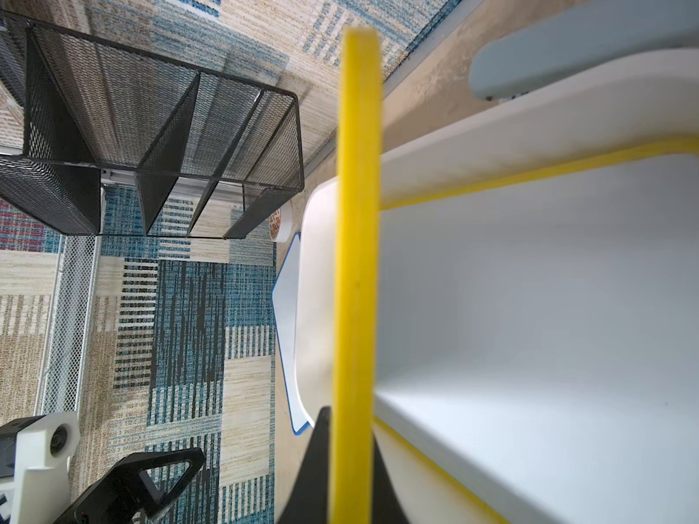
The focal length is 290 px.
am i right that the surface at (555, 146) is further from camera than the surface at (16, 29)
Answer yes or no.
no
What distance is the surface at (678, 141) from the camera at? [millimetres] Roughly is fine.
The depth is 148 mm.
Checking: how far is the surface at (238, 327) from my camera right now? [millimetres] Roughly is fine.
711 mm or so.
